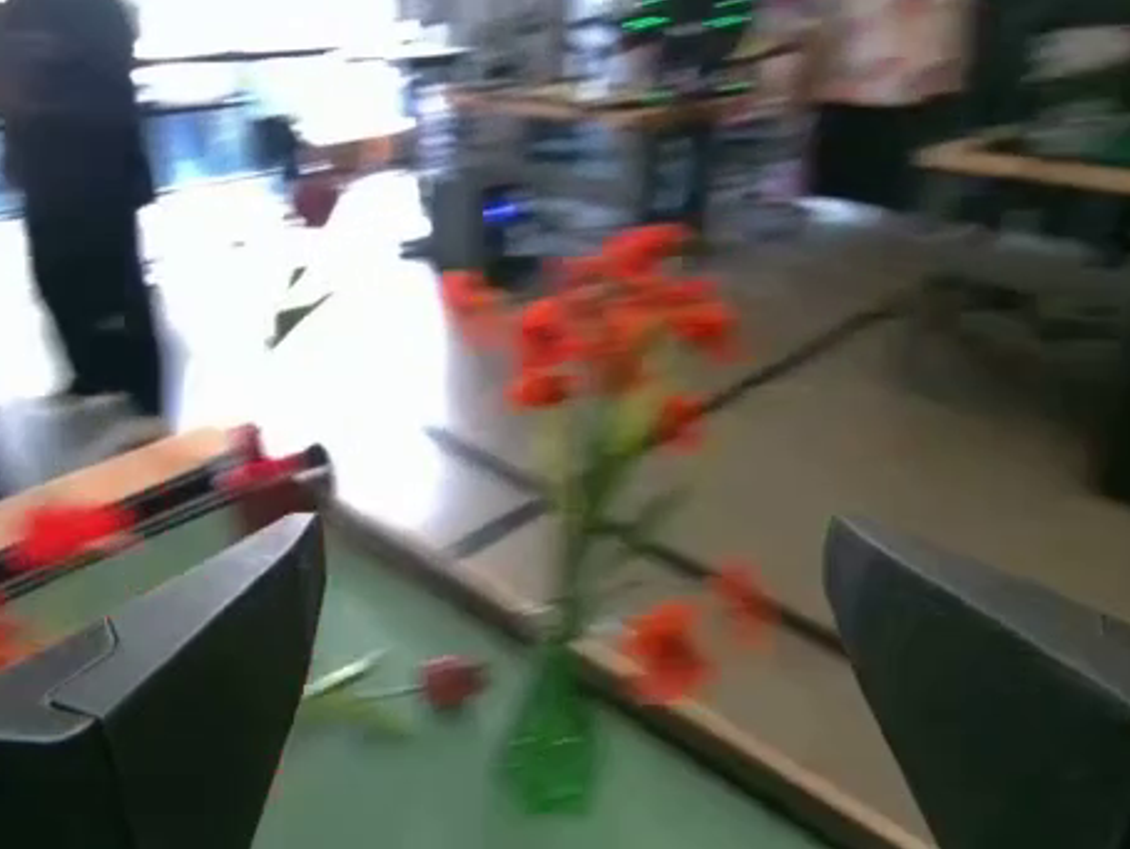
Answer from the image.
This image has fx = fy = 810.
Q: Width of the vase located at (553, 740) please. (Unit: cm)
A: ~4.9 centimetres
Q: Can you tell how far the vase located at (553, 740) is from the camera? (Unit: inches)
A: ~18.6 inches
